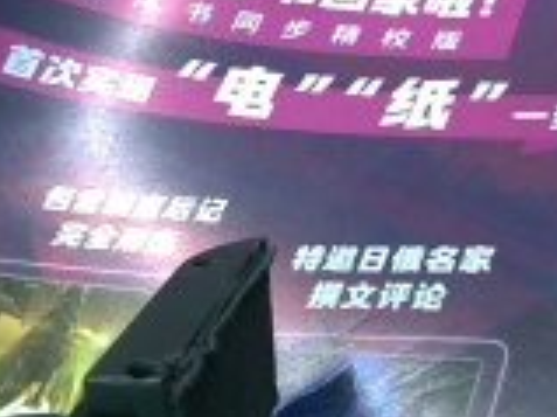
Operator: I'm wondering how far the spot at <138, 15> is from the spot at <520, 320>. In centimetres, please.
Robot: 9.6 cm
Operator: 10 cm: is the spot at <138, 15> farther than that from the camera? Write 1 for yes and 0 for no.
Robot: 1
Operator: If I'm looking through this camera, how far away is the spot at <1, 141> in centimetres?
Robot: 13.4 cm
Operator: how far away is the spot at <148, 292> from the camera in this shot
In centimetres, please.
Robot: 10.9 cm
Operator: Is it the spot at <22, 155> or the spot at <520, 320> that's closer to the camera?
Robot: the spot at <520, 320>
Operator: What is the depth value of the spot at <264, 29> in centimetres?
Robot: 14.4 cm
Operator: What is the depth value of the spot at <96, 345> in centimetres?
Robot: 10.6 cm
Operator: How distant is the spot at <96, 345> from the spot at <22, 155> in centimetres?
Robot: 4.0 cm
